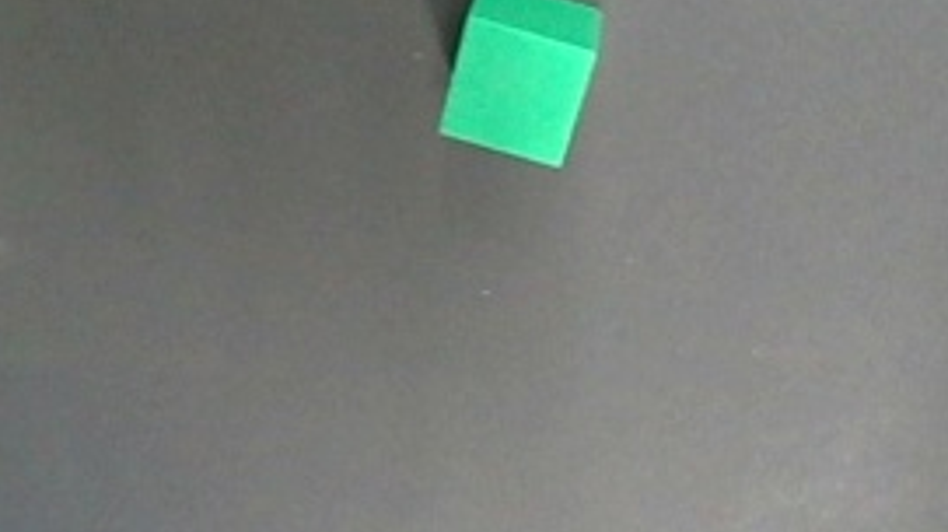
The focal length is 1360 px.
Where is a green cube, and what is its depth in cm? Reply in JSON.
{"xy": [529, 47], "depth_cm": 35.6}
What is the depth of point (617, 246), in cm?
42.3
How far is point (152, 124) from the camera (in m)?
0.42
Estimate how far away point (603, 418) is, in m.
0.46
